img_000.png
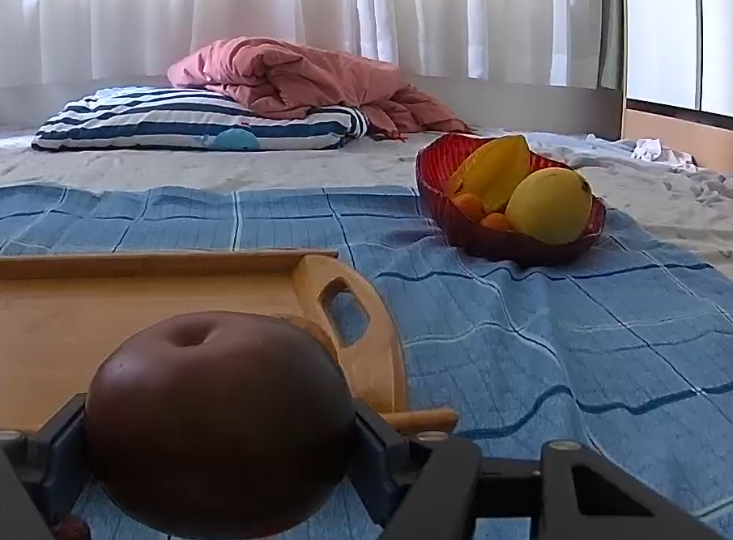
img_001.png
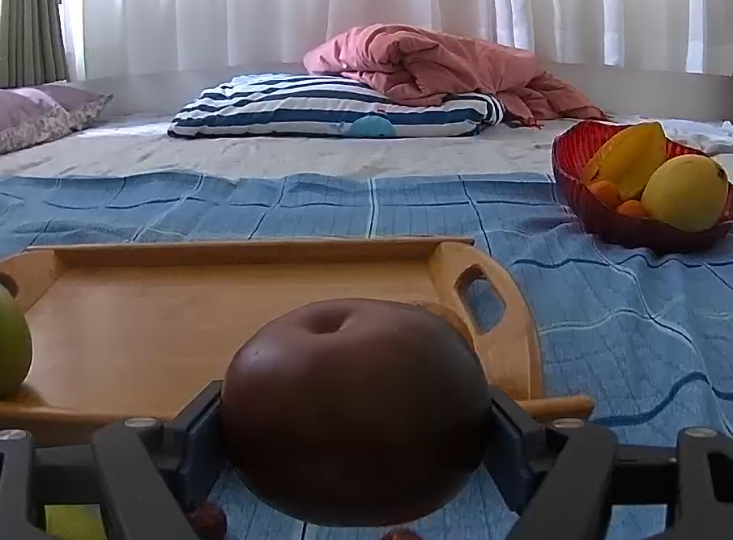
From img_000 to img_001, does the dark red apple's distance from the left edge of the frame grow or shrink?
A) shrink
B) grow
B
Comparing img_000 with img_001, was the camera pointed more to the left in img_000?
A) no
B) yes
A
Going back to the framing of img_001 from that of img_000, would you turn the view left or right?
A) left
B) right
A
